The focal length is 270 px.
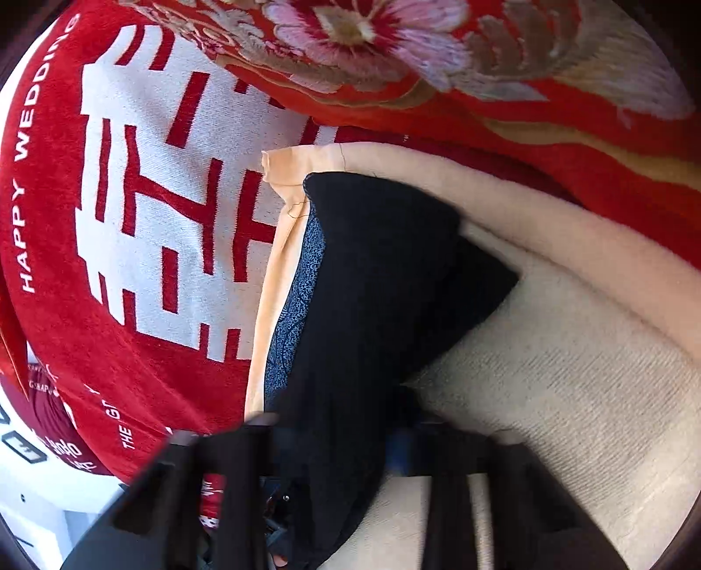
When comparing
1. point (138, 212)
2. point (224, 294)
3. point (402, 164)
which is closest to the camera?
point (402, 164)

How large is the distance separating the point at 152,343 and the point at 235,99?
289 mm

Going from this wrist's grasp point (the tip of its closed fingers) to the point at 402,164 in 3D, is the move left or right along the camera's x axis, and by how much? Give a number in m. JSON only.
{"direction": "right", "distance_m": 0.029}

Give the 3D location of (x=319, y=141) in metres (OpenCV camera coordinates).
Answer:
(-0.022, -0.143, 0.218)

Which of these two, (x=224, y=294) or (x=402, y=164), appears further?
(x=224, y=294)

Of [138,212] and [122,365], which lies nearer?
[138,212]

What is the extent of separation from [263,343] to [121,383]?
0.276 m

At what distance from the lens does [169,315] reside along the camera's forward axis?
0.863 ft

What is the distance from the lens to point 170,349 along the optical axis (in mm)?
286

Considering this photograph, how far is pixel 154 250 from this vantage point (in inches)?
8.77

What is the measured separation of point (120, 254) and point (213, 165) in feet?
0.459

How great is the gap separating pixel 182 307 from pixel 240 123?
202 mm

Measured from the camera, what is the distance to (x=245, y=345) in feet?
1.056

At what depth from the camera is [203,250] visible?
24.1cm

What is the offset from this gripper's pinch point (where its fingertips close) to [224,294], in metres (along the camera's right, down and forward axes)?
(-0.132, -0.040, 0.146)

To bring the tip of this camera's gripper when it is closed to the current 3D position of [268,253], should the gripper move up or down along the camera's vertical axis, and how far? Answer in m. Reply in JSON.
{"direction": "up", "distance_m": 0.082}

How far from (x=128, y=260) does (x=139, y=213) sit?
54 millimetres

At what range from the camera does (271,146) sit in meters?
0.215

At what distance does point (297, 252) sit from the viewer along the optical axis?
0.249m

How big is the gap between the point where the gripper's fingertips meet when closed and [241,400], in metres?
0.310

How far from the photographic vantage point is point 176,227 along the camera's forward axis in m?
0.220

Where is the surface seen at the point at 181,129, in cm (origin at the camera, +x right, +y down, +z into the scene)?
(-14.4, -15.1, 17.3)

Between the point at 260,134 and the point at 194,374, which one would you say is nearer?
the point at 260,134

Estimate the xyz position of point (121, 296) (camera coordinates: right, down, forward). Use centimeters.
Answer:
(-25.5, -0.1, 23.3)

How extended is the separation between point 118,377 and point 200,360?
0.176 m

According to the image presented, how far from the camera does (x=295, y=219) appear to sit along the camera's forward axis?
24.4 cm

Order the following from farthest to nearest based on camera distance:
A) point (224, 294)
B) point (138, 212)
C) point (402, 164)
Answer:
1. point (224, 294)
2. point (138, 212)
3. point (402, 164)
